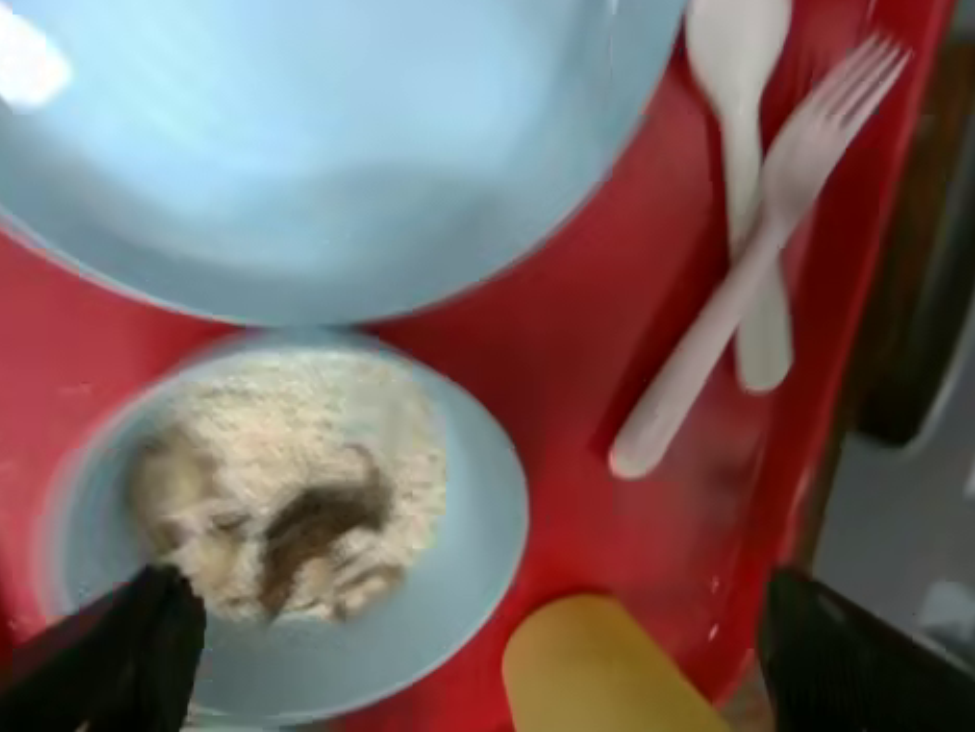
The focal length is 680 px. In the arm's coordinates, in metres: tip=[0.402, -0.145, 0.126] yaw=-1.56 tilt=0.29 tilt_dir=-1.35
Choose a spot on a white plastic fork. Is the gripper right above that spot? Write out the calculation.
White plastic fork: pixel (815, 138)
Where the gripper would land: (365, 326)
Error right in the picture ≈ 0.146 m
Error up in the picture ≈ 0.051 m
Picture right, in the arm's axes = (cos(yaw), sin(yaw)) = (cos(-1.56), sin(-1.56)) = (0.011, -1.000)
Picture up, in the arm's axes = (-sin(yaw), cos(yaw)) = (1.000, 0.011)
Move = error right × picture right + error up × picture up = 0.146 × (0.011, -1.000) + 0.051 × (1.000, 0.011) = (0.053, -0.145) m
New position = tip + move = (0.402, -0.145) + (0.053, -0.145) = (0.455, -0.290) m
Length of the move = √(0.053² + (-0.145)²) = 0.154 m
Lined up (within 0.02 m)? 0.154 ≥ 0.02, so no
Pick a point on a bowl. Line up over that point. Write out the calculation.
Bowl: pixel (286, 155)
Where the gripper would land: (365, 326)
Error right in the picture ≈ -0.017 m
Error up in the picture ≈ 0.048 m
Picture right, in the arm's axes = (cos(yaw), sin(yaw)) = (cos(-1.56), sin(-1.56)) = (0.011, -1.000)
Picture up, in the arm's axes = (-sin(yaw), cos(yaw)) = (1.000, 0.011)
Move = error right × picture right + error up × picture up = -0.017 × (0.011, -1.000) + 0.048 × (1.000, 0.011) = (0.048, 0.018) m
New position = tip + move = (0.402, -0.145) + (0.048, 0.018) = (0.450, -0.127) m
Length of the move = √(0.048² + 0.018²) = 0.051 m
Lined up before moving (within 0.02 m)? 0.051 ≥ 0.02, so no
